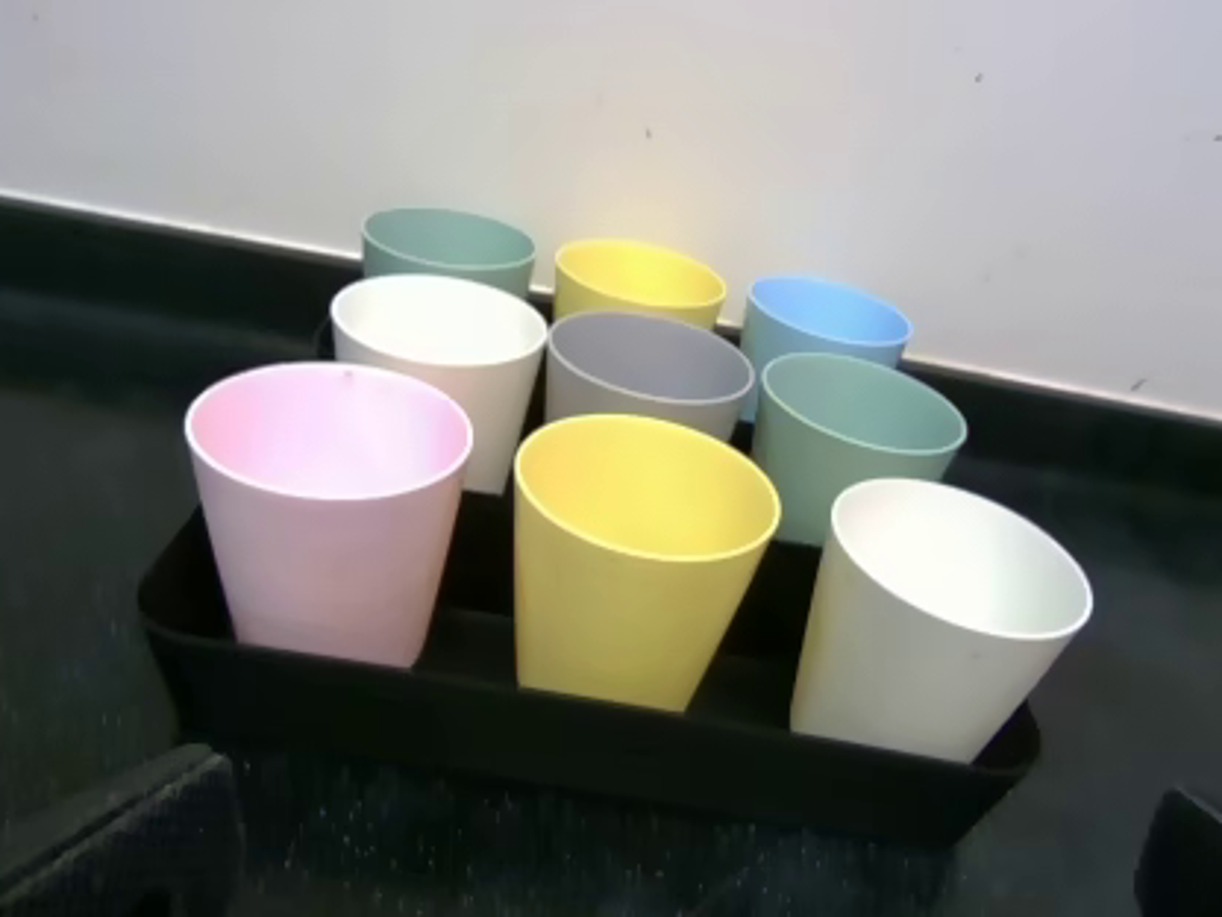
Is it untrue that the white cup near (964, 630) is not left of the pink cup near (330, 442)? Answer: no
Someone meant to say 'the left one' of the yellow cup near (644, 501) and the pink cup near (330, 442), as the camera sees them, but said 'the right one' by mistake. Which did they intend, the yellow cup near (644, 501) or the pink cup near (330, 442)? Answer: the pink cup
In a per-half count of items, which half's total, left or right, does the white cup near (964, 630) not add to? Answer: left
